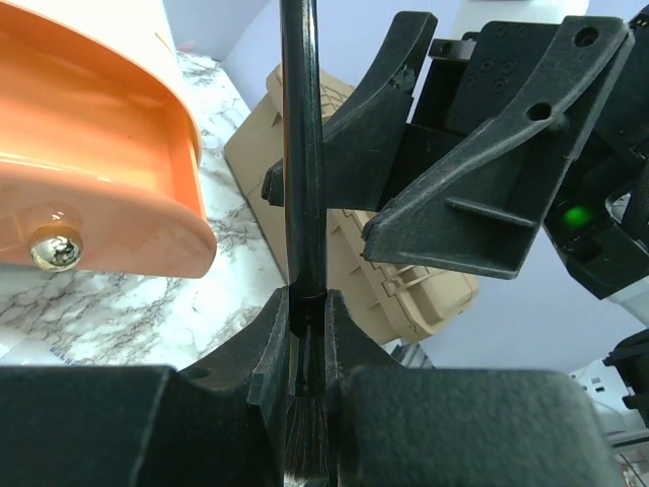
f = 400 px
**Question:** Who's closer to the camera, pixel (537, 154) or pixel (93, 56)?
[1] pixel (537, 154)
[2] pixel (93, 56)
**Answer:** 1

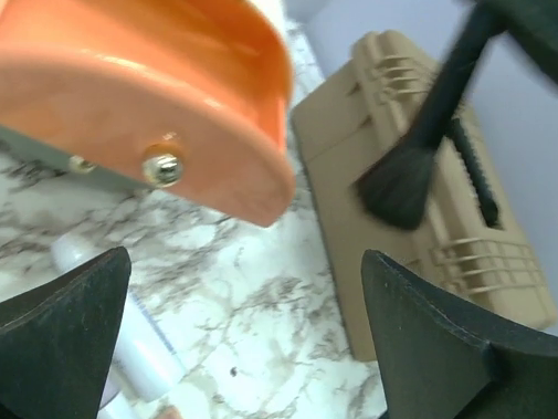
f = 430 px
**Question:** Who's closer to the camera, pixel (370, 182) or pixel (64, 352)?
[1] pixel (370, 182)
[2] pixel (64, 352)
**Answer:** 2

